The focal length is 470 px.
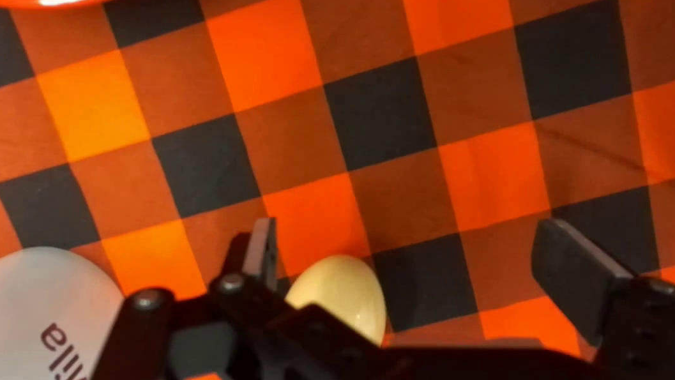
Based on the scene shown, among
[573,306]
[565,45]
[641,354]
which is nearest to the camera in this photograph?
[641,354]

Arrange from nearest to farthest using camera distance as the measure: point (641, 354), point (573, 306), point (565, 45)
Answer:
point (641, 354), point (573, 306), point (565, 45)

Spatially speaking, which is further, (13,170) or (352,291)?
(13,170)

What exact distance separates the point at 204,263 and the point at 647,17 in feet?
0.71

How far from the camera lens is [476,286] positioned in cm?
22.2

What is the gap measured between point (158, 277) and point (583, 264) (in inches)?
7.13

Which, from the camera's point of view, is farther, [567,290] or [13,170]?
[13,170]

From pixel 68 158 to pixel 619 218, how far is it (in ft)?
0.82

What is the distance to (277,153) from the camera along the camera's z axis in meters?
0.21

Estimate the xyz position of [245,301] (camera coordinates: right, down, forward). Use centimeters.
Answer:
(-2.2, 2.6, 11.0)

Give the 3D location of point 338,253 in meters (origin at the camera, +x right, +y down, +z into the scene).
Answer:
(0.000, 0.030, 0.219)

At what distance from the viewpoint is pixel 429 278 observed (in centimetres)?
22.2

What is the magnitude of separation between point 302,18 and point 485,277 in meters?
0.14

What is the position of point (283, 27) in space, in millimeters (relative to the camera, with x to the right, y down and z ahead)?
(-23, -69, 195)

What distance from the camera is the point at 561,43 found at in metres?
0.19

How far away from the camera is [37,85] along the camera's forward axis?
204 millimetres

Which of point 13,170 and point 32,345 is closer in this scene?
point 32,345

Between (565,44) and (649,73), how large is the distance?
36 mm

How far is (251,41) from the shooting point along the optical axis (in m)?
0.20

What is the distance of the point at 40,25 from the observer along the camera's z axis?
19.8 cm

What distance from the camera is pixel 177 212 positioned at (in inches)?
8.53

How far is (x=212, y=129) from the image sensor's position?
0.21 meters

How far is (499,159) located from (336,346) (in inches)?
5.65
